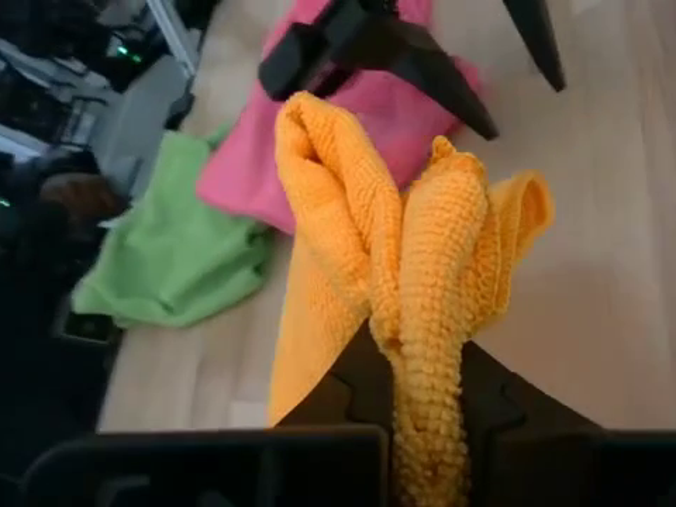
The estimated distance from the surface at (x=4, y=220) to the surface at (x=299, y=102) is 61.8 centimetres.
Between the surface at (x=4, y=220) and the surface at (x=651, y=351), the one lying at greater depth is the surface at (x=4, y=220).
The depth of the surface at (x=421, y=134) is 24.0 centimetres.
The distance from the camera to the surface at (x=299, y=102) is 13.8 centimetres.
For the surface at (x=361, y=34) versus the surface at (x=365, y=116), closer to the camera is the surface at (x=361, y=34).
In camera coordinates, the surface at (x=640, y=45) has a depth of 18.6 centimetres.
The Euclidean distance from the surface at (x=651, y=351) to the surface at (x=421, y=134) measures 14.8 centimetres.
